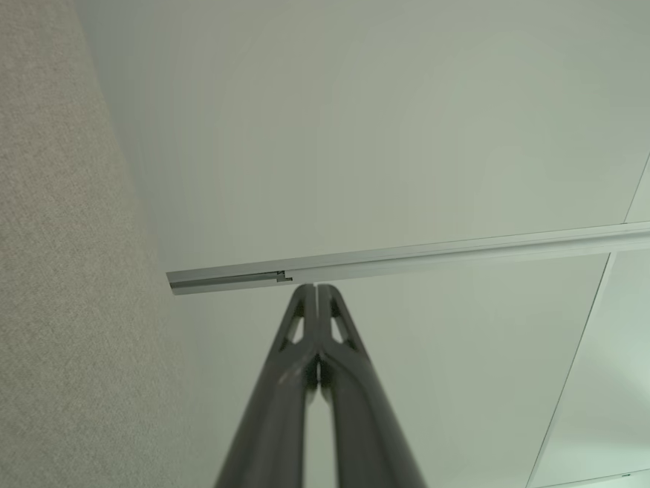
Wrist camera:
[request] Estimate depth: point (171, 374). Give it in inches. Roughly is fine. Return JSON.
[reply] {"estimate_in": 16}
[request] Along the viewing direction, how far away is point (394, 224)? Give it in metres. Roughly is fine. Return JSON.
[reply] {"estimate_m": 0.77}
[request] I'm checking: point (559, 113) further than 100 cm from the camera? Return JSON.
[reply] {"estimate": false}
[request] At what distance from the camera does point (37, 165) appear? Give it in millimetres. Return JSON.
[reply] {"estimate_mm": 233}
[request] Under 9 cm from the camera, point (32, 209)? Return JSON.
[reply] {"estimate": false}
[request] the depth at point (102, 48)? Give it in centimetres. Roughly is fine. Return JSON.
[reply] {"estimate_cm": 57}
